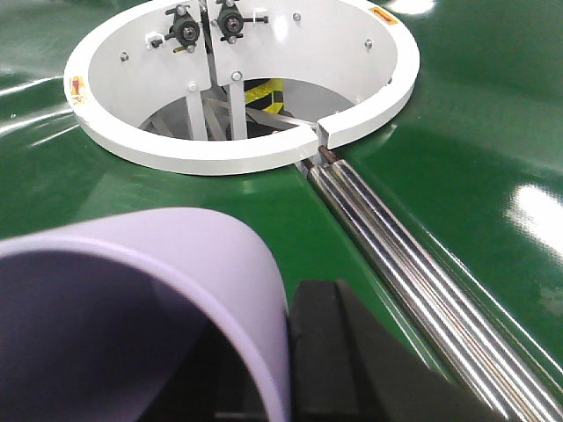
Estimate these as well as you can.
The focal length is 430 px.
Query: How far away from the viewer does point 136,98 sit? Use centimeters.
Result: 93.6 cm.
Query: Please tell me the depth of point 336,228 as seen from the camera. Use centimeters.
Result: That's 57.9 cm.
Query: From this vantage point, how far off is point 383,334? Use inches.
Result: Depth: 3.6 in.
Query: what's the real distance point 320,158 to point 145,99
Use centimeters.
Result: It comes to 49.3 cm.
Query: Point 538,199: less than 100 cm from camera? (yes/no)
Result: yes
